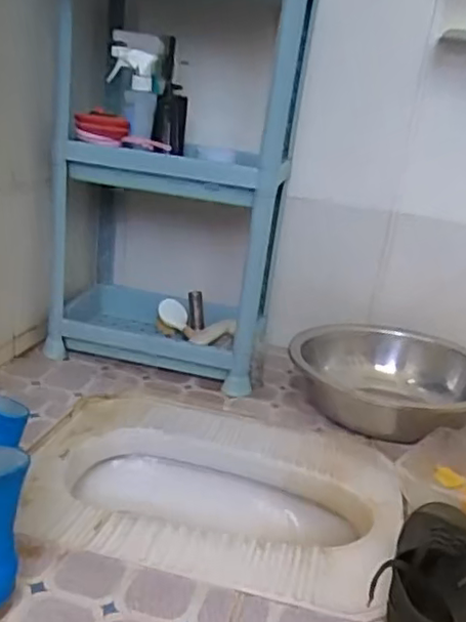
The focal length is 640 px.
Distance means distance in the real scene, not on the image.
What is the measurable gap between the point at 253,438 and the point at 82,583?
38.6cm

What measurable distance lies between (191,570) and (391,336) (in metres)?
0.636

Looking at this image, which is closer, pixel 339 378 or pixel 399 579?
pixel 399 579

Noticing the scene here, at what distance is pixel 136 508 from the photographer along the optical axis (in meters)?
0.896

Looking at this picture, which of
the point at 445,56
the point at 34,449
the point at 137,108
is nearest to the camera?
the point at 34,449

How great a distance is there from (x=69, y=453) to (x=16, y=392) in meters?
0.181

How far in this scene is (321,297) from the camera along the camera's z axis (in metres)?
1.243

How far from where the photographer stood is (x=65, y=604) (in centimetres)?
58.8

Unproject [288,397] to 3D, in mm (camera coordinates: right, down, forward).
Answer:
(93, 146, 1069)

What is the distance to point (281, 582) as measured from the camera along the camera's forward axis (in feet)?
2.110

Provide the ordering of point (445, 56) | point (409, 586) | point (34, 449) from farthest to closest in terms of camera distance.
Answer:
point (445, 56)
point (34, 449)
point (409, 586)

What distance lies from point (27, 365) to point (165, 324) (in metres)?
0.296

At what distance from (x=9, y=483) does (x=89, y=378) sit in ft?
1.832

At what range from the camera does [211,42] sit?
111.6 centimetres

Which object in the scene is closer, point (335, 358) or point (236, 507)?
point (236, 507)

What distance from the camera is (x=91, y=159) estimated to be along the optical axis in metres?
1.034

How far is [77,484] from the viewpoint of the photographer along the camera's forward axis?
87.5 cm

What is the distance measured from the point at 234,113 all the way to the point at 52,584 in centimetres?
87.3

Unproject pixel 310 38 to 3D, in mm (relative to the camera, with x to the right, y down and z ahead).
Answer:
(114, -401, 971)

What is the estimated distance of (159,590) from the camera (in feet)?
2.009

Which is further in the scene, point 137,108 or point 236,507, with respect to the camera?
point 137,108

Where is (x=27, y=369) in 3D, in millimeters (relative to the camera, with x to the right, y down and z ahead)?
(-354, 101, 1075)

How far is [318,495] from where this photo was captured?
0.869 meters
